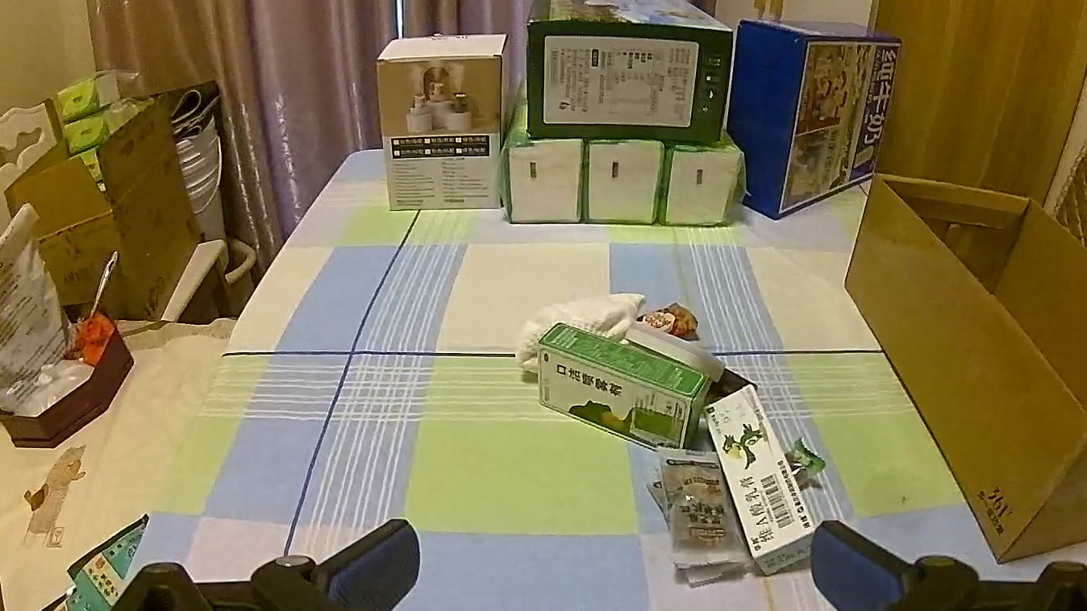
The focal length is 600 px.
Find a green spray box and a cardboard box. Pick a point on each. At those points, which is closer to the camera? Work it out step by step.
Green spray box: at (625, 389), depth ≈ 39.1 cm
Cardboard box: at (1068, 415), depth ≈ 27.7 cm
Comparison: 27.7 < 39.1
Closer to the camera: cardboard box
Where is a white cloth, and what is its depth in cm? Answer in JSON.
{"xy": [607, 317], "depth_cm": 44.5}
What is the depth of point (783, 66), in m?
0.570
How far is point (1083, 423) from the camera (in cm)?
26.4
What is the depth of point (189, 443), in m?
0.372
